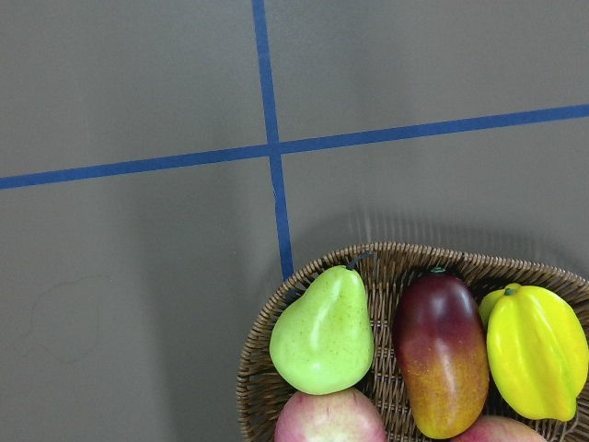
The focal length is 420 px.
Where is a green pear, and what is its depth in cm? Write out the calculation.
Position in the image: (325, 332)
Edges: (320, 274), (322, 394)
Span in pixels = √((322 - 320)² + (394 - 274)²) = 120 px
Physical span ≈ 8.2 cm
Depth = focal length × physical span / span in pixels = 420 × 8.2 / 120 = 28.7 cm
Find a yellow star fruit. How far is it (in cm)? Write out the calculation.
Position in the image: (537, 349)
Edges: (526, 285), (550, 419)
Span in pixels = √((550 - 526)² + (419 - 285)²) = 136 px
Physical span ≈ 9.3 cm
Depth = focal length × physical span / span in pixels = 420 × 9.3 / 136 = 28.7 cm
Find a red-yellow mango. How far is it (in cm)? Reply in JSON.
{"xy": [443, 354], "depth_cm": 29.2}
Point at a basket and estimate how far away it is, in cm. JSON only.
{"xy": [386, 257], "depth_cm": 32.4}
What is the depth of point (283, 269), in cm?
36.3
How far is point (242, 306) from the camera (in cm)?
36.5
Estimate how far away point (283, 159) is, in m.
0.361
